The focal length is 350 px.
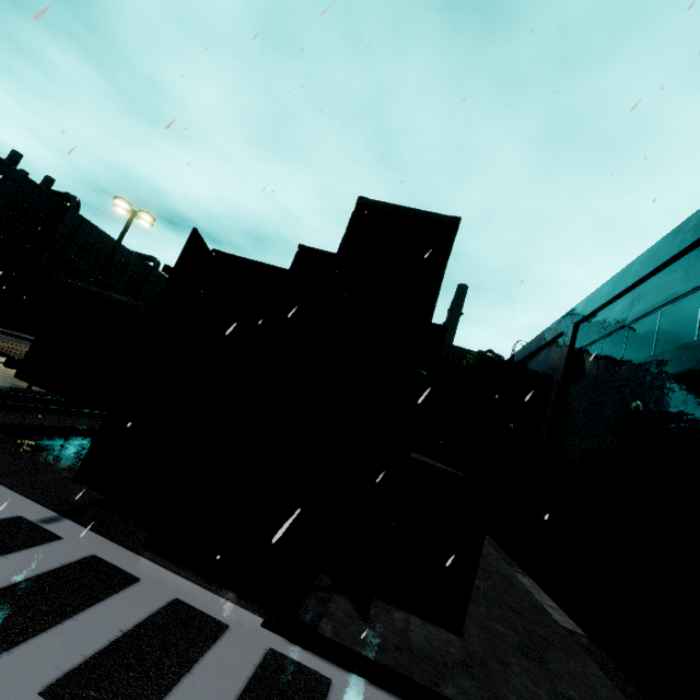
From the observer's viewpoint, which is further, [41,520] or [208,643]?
[41,520]

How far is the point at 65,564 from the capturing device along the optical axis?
453cm

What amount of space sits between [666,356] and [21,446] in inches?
621

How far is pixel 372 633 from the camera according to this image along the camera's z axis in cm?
500

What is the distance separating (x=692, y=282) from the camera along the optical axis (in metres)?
8.91

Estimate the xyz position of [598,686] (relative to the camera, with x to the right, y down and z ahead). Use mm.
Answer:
(4157, 5619, 5848)

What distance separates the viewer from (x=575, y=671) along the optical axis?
20.0ft

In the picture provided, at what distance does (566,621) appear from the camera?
349 inches

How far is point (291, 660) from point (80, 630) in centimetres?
236

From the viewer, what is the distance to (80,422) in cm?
1173

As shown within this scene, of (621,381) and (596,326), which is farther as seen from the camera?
(596,326)

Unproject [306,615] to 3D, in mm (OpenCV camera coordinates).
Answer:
(-597, 3665, 4836)

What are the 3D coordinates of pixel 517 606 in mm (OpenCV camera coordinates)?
(3987, 6092, 8312)

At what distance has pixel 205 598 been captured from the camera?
486cm

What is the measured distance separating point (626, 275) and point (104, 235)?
5347 centimetres

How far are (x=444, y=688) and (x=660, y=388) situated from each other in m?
8.70

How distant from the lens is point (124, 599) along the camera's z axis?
4289 millimetres

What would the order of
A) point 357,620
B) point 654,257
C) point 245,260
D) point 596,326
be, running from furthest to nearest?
point 596,326 → point 654,257 → point 245,260 → point 357,620

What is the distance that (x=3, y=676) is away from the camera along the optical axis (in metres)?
2.92

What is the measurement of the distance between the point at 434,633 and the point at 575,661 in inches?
125

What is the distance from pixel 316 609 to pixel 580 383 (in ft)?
41.6

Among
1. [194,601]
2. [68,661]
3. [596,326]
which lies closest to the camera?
[68,661]

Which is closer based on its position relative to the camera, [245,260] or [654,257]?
[245,260]
